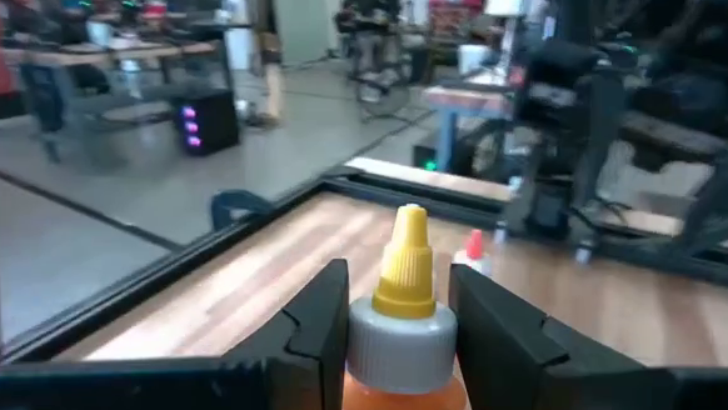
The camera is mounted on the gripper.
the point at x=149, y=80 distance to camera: 3.436 meters
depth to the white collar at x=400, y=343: 0.085 meters
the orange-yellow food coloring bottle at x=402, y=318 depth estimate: 0.089 meters
